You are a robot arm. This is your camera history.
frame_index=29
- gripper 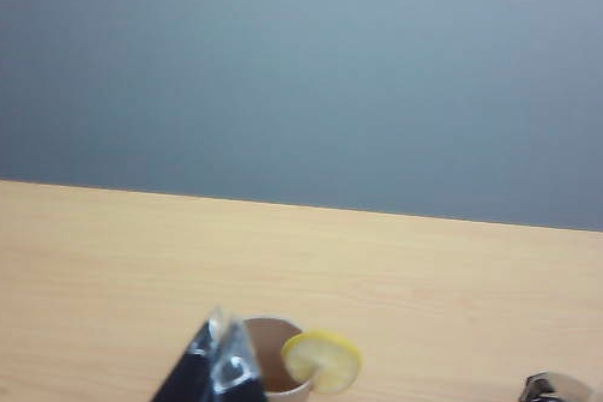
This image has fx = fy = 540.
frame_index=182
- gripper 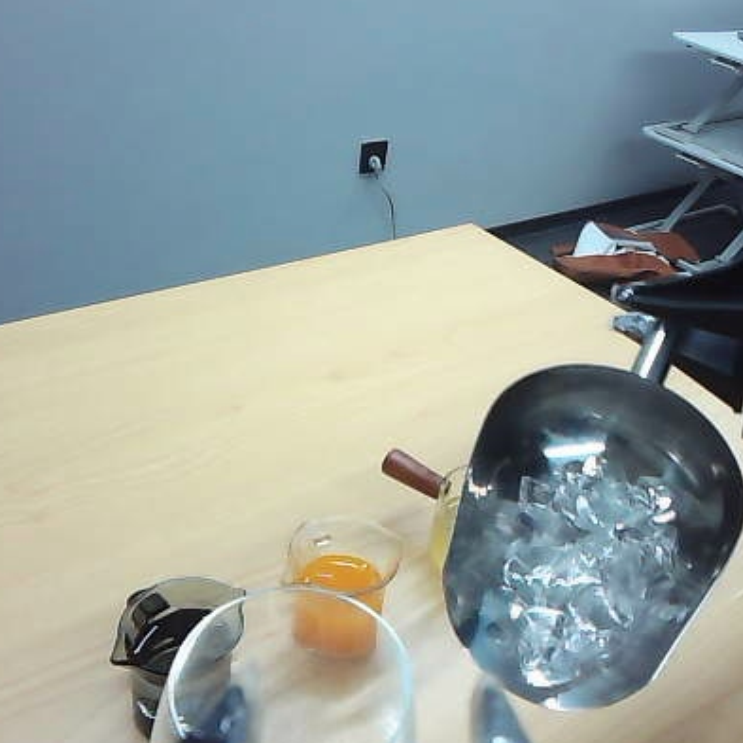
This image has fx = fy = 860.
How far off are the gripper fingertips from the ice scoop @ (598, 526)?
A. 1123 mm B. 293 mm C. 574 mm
B. 293 mm
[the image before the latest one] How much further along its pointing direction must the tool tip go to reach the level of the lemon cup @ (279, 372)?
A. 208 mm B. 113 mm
A. 208 mm
